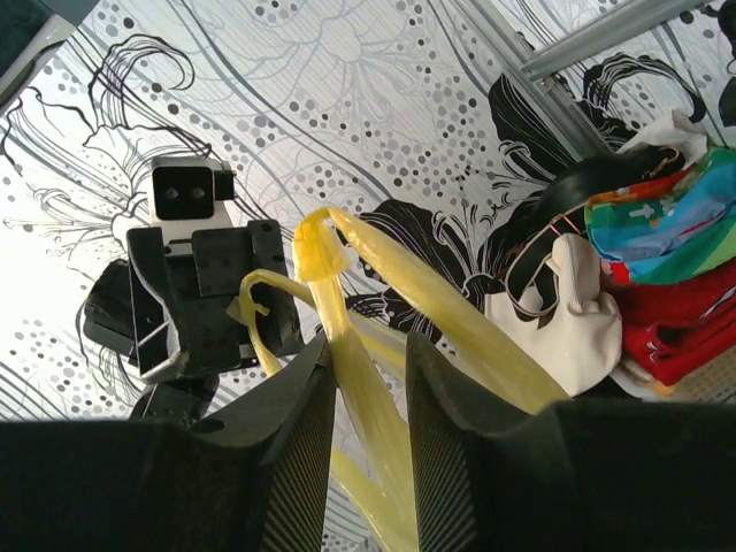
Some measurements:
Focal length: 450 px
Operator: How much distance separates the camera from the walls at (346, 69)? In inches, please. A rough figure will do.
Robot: Around 28 in
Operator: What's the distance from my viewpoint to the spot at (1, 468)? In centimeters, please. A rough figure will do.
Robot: Around 3 cm
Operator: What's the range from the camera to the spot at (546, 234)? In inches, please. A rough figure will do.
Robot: Around 26 in
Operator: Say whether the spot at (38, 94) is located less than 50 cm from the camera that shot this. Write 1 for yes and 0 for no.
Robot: 0
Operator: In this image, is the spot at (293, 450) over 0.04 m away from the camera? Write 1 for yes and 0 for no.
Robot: 1
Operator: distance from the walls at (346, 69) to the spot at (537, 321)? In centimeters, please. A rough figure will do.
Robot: Around 51 cm
